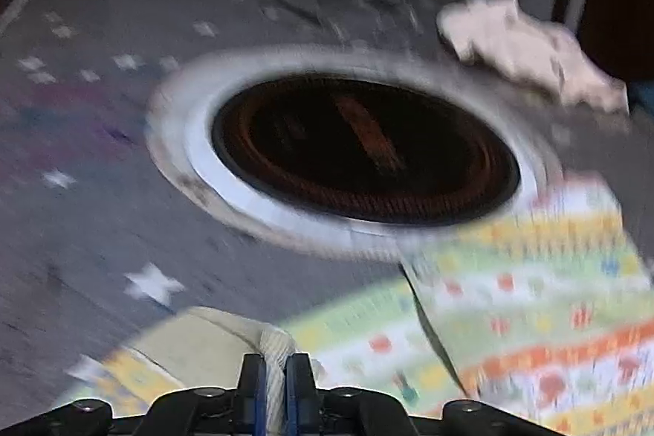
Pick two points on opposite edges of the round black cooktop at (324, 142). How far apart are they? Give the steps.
Physical span ≈ 23.2 cm
Edges: (214, 122), (519, 178)
Apparent span = sqrt((519 - 214)^2 + (178 - 122)^2) = 310 px
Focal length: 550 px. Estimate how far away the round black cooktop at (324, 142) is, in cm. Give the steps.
Distance = focal length * physical span / apparent span = 550 * 23.2 / 310 = 41.2 cm
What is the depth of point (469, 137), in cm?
42.5
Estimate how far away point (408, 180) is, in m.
0.365
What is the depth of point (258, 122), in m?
0.411
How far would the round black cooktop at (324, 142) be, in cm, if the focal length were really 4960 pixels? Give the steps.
Distance = focal length * physical span / apparent span = 4960 * 23.2 / 310 = 371.2 cm
